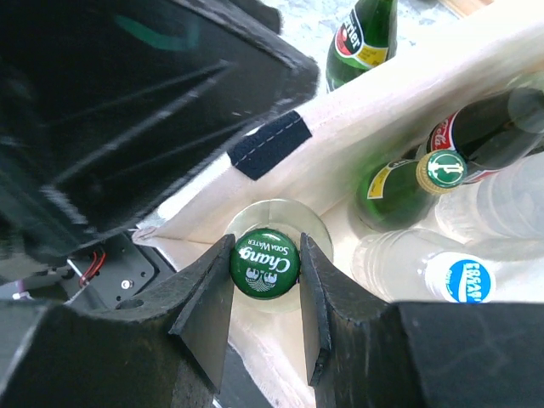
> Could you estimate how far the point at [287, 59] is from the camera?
Somewhere near 0.093 m.
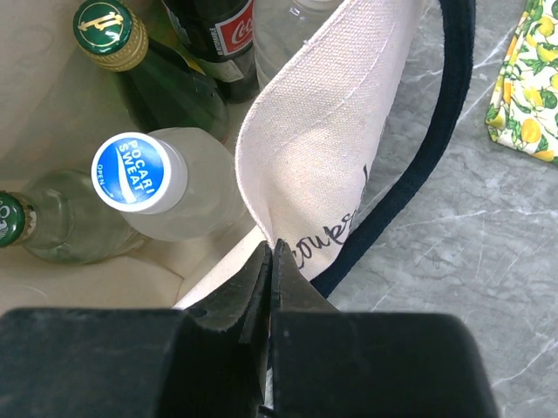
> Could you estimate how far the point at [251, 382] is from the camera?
Somewhere near 0.068 m.
